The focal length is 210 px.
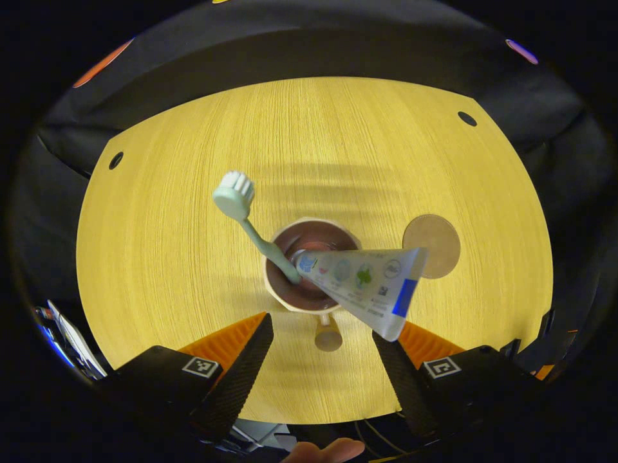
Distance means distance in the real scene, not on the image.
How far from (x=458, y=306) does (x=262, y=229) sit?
333 millimetres

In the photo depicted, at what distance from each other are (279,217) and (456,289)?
29.9cm

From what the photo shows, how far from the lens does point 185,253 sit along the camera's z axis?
0.864ft

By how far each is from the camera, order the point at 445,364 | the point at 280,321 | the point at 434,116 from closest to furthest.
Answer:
the point at 445,364 < the point at 280,321 < the point at 434,116

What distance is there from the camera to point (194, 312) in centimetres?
24.3

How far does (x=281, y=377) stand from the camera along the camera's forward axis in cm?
23.0

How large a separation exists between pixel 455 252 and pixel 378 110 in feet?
1.122

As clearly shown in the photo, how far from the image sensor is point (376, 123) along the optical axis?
0.325m

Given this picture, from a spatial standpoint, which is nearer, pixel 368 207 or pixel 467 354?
pixel 467 354

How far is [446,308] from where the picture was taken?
0.245 meters

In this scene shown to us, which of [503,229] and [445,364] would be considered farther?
[503,229]

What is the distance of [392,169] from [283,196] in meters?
0.181

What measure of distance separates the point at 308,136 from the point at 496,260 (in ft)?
1.419

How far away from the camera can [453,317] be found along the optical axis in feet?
0.793

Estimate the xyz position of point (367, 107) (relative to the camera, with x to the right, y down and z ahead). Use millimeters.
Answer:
(111, -289, 335)

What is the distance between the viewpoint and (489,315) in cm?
24.0

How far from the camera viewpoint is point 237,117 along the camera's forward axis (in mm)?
323

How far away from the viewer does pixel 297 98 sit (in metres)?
0.335

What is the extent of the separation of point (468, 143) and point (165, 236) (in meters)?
0.640

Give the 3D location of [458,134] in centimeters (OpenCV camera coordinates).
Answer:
(33.6, -26.0, 33.1)

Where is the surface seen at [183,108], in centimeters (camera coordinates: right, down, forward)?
(-31.3, -33.6, 34.2)

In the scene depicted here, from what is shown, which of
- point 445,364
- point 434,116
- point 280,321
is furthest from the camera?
point 434,116

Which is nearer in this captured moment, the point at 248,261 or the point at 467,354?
the point at 467,354
